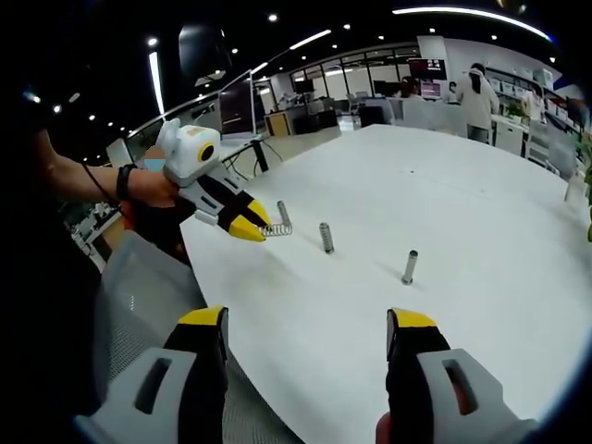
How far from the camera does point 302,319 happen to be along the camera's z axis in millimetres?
243

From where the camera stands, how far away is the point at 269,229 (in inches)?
10.12

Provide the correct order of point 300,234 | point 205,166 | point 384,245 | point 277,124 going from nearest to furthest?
point 205,166
point 384,245
point 300,234
point 277,124

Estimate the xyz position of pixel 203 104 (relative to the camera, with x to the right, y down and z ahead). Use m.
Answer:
(-3.254, -3.995, 4.891)

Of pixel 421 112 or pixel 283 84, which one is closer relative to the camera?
pixel 421 112

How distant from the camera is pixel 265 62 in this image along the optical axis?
14.711 feet

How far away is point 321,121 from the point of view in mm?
4866

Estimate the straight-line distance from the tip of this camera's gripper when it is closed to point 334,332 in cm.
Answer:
12.1

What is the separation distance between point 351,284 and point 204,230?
1.363 ft

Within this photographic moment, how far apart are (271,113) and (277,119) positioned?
312mm

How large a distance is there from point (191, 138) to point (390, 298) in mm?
322

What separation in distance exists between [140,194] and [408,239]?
449 mm

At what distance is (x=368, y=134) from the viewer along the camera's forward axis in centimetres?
88.4

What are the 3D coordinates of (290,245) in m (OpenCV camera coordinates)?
(-0.024, 0.036, 0.367)

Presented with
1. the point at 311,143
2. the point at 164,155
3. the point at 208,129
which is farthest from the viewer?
the point at 311,143

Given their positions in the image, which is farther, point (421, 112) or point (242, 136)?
point (421, 112)

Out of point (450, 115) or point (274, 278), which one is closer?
point (274, 278)

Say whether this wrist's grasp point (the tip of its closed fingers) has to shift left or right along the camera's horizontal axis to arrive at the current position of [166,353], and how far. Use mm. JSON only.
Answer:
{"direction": "left", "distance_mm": 59}

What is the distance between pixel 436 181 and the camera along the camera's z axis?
422 millimetres

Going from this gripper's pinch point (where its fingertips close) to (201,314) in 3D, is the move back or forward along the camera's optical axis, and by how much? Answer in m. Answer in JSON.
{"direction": "back", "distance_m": 0.039}

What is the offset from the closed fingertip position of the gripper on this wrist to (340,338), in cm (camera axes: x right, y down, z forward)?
(4.2, 7.5, 8.4)

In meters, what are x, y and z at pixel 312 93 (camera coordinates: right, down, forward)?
(0.253, -3.867, 4.791)

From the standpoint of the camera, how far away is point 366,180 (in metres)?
0.496

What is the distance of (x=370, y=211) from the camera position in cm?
39.1

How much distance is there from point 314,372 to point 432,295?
18.2 centimetres

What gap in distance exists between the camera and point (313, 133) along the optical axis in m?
4.744

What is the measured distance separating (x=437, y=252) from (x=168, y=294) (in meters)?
0.465
